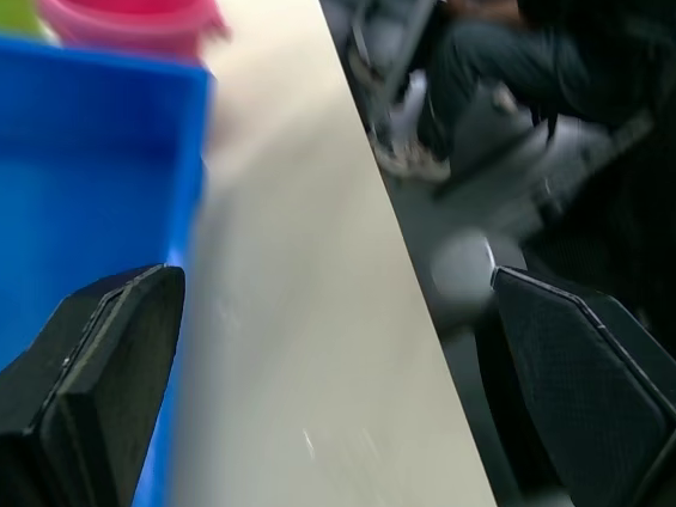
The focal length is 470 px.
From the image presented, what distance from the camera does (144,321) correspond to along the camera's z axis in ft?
0.246

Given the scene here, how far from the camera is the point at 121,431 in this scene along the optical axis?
0.066m

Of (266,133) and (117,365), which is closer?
(117,365)

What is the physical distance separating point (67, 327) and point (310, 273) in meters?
0.226

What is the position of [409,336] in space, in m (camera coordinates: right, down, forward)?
(0.042, 0.050, 0.281)

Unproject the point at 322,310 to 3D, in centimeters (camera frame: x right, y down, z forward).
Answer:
(-1.0, 3.4, 27.7)

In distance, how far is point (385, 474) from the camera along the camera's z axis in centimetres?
23.1

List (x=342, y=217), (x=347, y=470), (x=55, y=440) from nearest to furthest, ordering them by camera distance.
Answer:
(x=55, y=440) < (x=347, y=470) < (x=342, y=217)

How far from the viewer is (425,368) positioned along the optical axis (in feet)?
0.887

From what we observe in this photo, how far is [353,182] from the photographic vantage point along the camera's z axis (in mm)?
357

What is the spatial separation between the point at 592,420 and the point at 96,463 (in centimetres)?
7.1

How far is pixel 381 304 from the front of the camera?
29.1 cm

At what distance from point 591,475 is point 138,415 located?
0.070 meters

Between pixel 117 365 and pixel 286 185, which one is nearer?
pixel 117 365

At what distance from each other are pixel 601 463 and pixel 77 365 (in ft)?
0.245

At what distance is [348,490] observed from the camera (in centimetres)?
22.1

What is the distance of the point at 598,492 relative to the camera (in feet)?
0.227

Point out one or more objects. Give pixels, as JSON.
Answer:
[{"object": "seated person", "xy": [518, 52]}]
